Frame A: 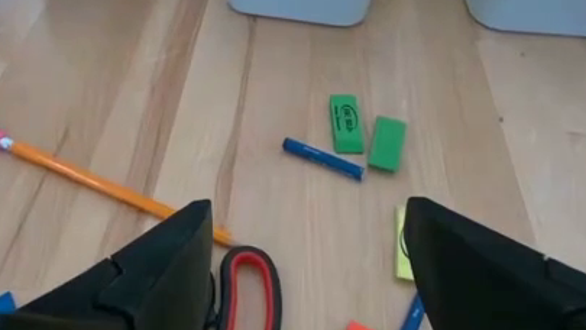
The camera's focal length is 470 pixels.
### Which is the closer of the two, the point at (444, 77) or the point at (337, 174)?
point at (337, 174)

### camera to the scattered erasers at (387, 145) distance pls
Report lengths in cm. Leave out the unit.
32.1

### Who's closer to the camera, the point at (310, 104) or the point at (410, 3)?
point at (310, 104)

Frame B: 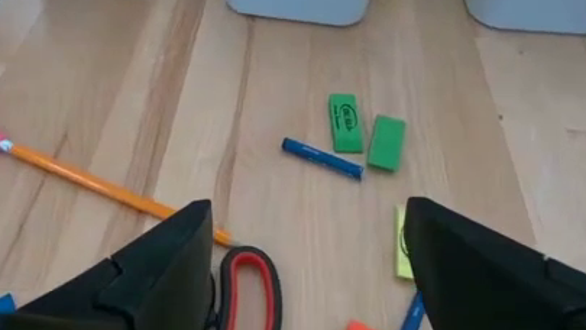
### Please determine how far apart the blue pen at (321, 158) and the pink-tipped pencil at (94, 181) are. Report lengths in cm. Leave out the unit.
14.4

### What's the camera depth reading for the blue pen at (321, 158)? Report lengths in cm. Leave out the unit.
30.9

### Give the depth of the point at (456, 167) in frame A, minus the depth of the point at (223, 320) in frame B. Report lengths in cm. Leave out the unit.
8.1

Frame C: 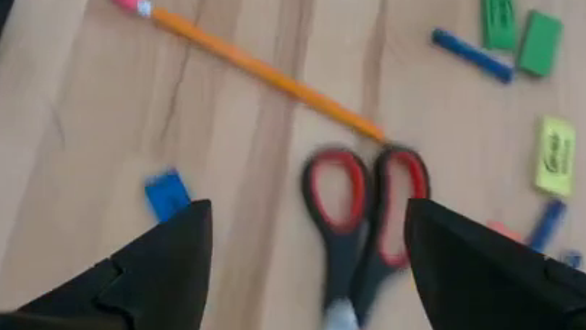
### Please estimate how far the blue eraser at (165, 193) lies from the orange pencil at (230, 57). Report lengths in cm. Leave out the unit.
9.0

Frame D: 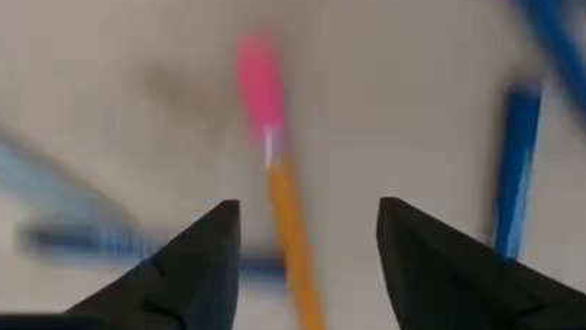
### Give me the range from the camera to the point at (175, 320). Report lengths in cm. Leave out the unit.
5.7

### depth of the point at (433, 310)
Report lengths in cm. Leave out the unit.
8.1

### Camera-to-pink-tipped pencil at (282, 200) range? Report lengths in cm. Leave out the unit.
14.4

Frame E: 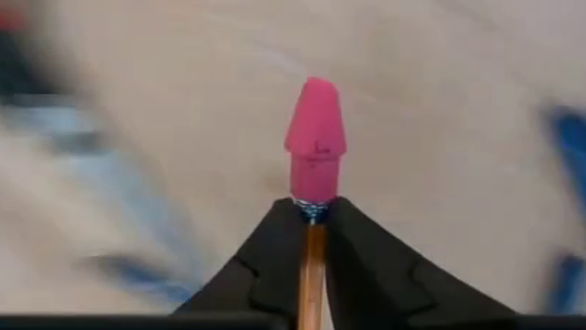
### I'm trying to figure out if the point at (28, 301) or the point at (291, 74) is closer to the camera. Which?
point at (291, 74)

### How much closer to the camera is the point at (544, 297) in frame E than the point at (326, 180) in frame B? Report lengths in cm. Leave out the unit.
13.6

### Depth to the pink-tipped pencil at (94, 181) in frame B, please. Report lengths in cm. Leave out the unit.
28.3

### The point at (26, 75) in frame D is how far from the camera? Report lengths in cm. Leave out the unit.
12.8

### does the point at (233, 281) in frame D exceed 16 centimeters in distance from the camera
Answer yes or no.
no

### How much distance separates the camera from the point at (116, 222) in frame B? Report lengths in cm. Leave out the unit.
27.6

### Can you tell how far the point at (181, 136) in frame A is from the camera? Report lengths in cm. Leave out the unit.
31.7

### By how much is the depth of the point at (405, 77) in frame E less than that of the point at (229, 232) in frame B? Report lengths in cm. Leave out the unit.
11.8

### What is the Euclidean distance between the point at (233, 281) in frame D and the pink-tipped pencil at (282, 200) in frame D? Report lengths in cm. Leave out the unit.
5.3

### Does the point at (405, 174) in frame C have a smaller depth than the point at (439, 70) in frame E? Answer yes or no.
no

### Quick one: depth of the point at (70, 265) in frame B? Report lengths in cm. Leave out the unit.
25.7

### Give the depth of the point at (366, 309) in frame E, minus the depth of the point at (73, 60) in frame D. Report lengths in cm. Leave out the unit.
-5.4

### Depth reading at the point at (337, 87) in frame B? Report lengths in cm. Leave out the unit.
35.7

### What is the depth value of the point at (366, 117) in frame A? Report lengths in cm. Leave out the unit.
34.1

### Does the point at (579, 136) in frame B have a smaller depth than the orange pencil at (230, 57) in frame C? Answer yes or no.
no

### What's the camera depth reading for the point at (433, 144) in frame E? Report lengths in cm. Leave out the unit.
16.4

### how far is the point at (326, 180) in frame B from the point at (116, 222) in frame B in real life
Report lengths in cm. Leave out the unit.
13.3

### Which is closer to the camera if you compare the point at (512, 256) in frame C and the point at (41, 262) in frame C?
point at (512, 256) in frame C

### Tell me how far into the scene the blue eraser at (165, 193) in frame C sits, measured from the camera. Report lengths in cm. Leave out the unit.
25.4

